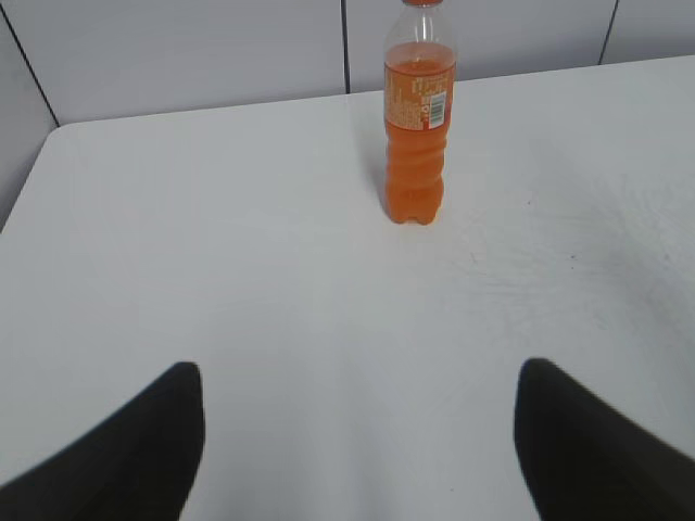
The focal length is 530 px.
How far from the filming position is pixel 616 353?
0.41m

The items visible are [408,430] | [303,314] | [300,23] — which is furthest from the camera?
[300,23]

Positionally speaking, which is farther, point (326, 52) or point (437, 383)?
point (326, 52)

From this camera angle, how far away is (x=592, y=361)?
402mm

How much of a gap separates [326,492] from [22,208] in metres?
0.46

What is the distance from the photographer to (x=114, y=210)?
57.7 cm

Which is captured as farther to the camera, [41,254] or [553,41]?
[553,41]

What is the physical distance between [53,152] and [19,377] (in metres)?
0.34

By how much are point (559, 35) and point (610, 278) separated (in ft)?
1.48

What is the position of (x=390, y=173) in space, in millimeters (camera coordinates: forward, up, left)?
(513, 67, -41)

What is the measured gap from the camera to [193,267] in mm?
504

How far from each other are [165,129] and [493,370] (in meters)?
0.51

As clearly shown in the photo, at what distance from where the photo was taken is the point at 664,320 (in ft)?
1.40

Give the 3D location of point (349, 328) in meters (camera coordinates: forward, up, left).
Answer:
(0.440, -0.071, -0.001)

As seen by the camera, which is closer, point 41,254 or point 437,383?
point 437,383

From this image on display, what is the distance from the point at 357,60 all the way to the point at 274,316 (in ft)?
1.41

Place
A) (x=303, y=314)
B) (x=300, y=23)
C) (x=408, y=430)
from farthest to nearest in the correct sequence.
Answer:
(x=300, y=23)
(x=303, y=314)
(x=408, y=430)

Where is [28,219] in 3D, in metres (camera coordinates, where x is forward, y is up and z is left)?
(0.574, 0.025, 0.340)

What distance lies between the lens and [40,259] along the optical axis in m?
0.53

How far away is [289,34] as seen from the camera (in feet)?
2.29

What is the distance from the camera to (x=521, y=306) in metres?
0.45

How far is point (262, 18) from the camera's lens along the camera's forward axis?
2.236ft

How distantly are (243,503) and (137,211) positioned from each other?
1.123 feet
